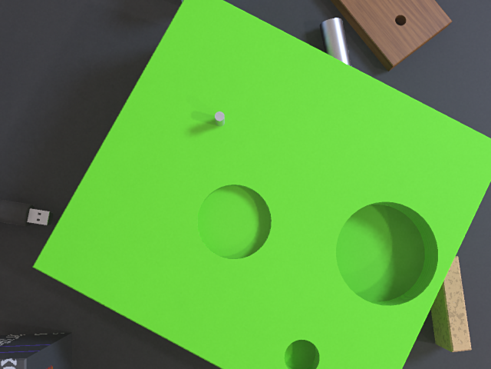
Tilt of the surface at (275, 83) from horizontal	0 degrees
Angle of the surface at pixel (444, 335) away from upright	0 degrees
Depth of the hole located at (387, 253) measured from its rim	1.8 centimeters
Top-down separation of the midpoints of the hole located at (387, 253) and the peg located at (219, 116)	10.2 centimeters
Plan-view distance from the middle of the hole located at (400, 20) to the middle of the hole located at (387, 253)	14.5 centimeters
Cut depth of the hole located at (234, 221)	0.6 centimeters
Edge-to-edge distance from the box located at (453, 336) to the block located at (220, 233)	0.9 centimeters
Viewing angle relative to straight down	6 degrees
